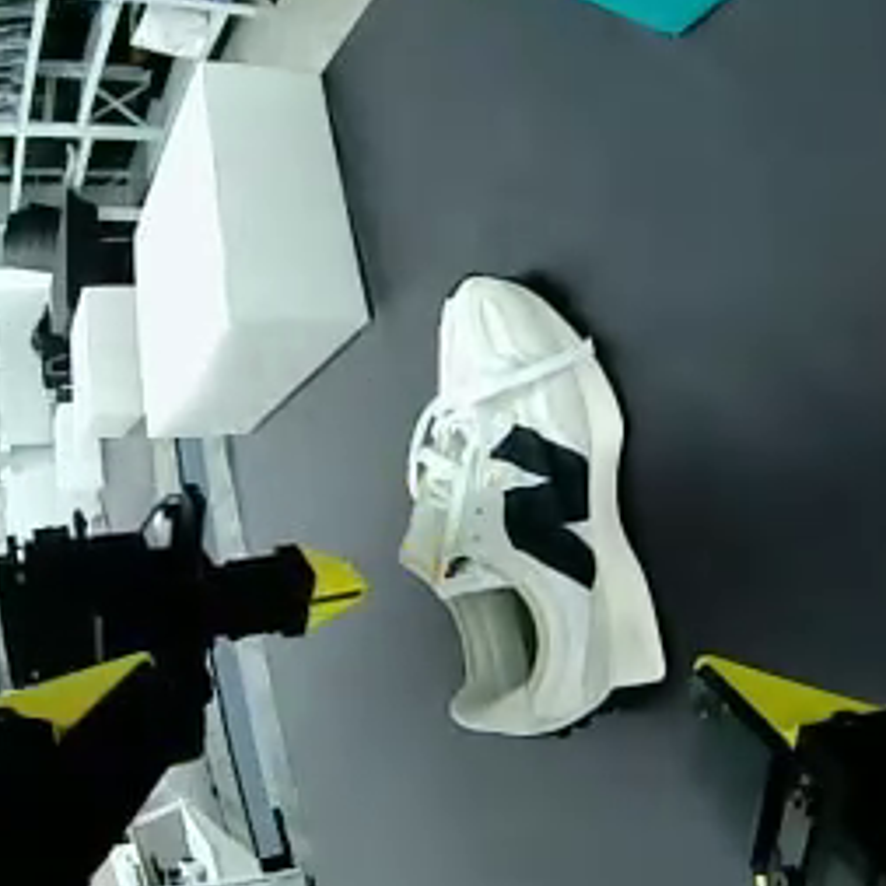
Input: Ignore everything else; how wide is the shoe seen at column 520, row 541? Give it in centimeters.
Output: It's about 12 cm across.
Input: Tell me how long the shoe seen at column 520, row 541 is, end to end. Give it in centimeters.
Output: Roughly 28 cm.
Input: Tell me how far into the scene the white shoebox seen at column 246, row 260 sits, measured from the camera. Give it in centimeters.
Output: Around 63 cm.
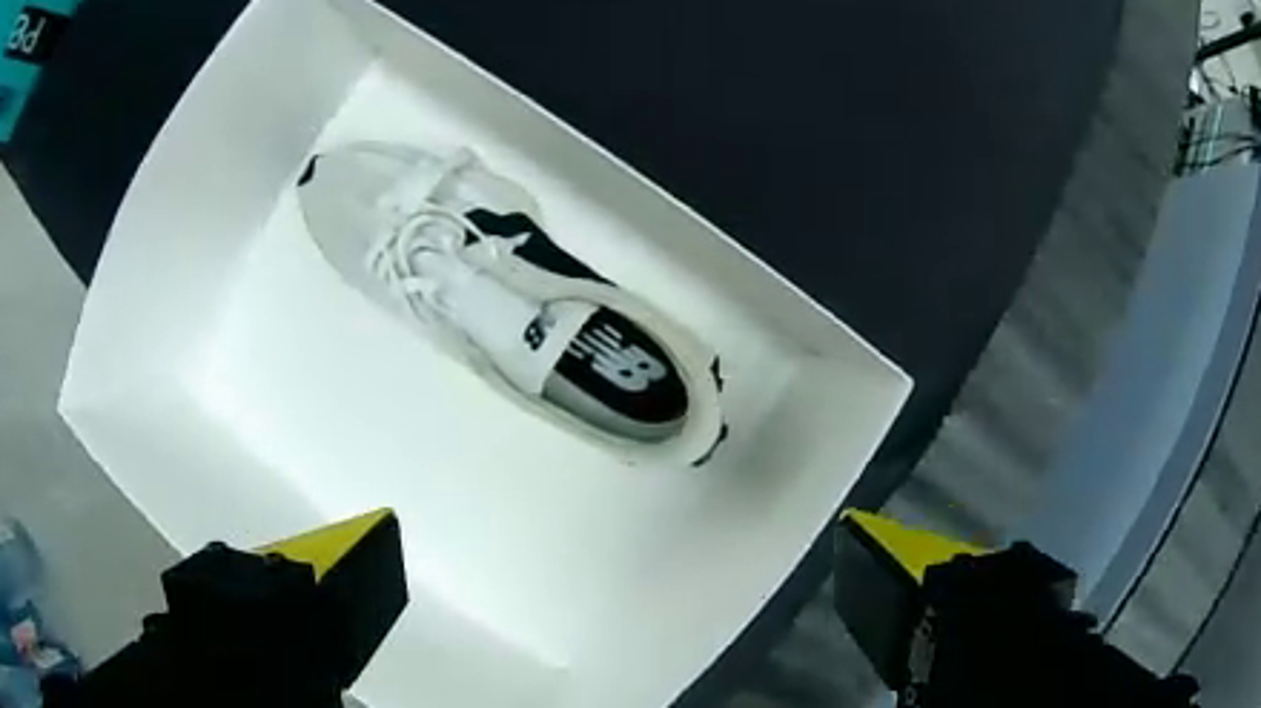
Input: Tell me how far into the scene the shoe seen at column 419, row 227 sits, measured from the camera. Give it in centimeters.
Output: Around 31 cm.
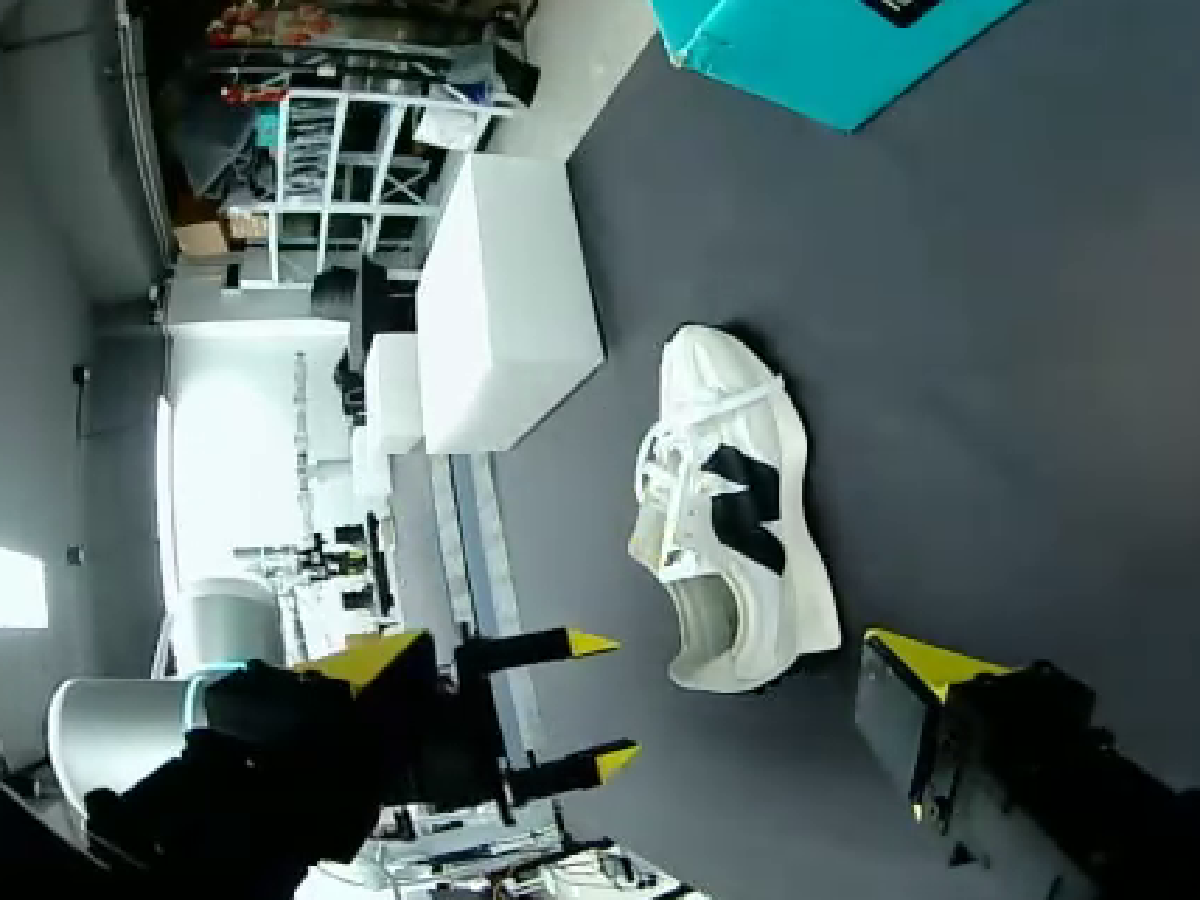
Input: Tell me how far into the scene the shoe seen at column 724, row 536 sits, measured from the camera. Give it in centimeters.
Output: Around 40 cm.
